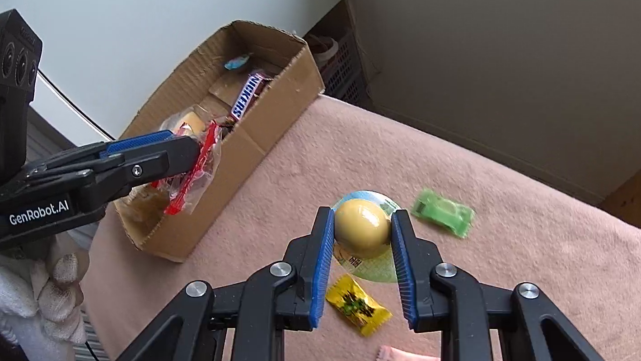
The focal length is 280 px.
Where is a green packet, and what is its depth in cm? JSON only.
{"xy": [434, 208], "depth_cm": 21.1}
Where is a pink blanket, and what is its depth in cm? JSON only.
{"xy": [519, 214], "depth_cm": 19.5}
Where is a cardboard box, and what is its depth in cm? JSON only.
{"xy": [200, 81], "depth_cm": 32.8}
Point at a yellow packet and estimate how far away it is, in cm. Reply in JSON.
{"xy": [346, 296], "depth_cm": 18.7}
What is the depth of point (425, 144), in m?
0.246
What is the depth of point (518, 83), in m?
0.610
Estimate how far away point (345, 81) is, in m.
0.869
